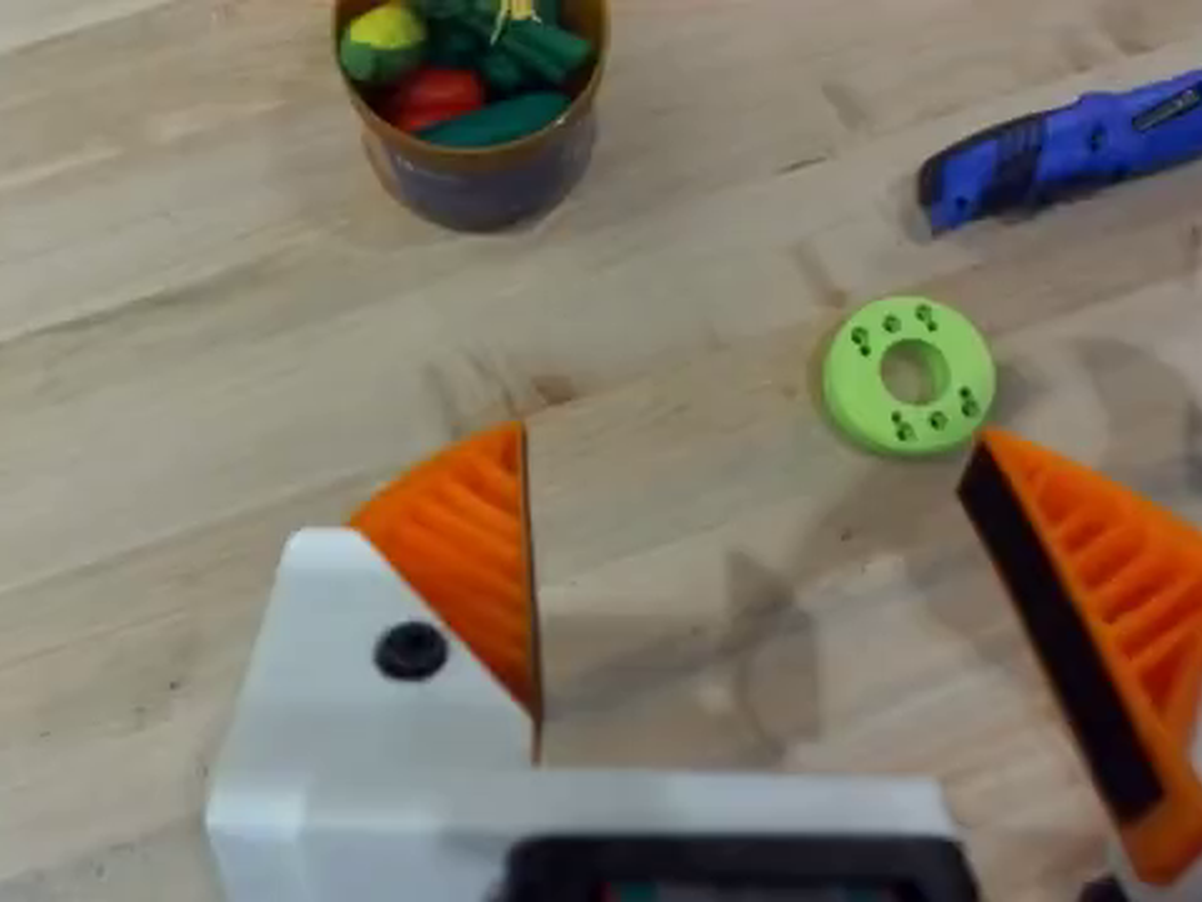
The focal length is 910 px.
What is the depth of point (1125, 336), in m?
0.53
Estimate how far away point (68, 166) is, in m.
0.54
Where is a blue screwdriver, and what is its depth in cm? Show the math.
Position in the image: (1095, 146)
Endpoints: (1089, 92), (1116, 183)
Size in pixels = √((1116 - 1089)² + (183 - 92)²) = 95 px
Actual size ≈ 5.4 cm
Depth = focal length · actual size / size in pixels = 910 · 5.4 / 95 = 51.7 cm
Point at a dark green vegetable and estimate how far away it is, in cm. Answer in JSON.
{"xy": [499, 116], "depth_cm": 48.7}
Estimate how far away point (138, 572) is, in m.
0.48
